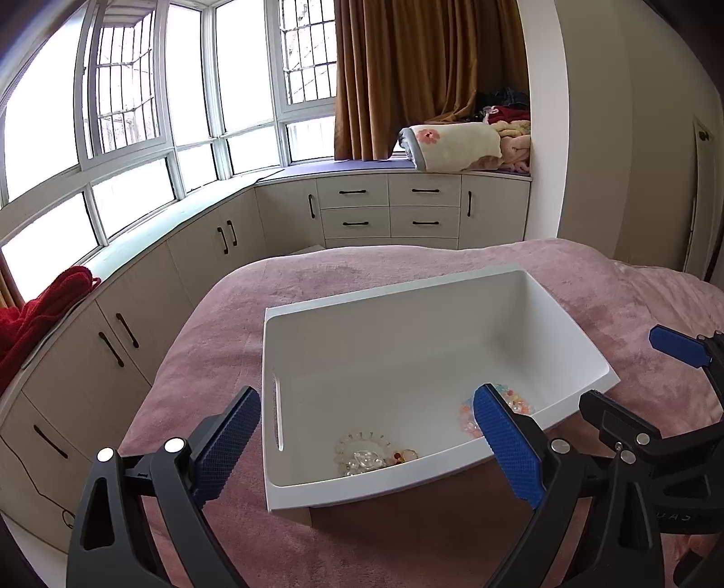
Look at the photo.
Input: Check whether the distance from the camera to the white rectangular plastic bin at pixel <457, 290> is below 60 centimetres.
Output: Yep
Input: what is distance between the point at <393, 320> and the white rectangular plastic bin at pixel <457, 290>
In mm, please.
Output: 74 millimetres
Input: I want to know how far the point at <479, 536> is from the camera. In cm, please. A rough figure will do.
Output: 16 centimetres
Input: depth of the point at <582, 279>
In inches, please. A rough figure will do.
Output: 13 inches
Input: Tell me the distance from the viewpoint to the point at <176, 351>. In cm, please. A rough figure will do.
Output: 37 centimetres
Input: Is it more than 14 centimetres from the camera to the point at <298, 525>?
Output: Yep
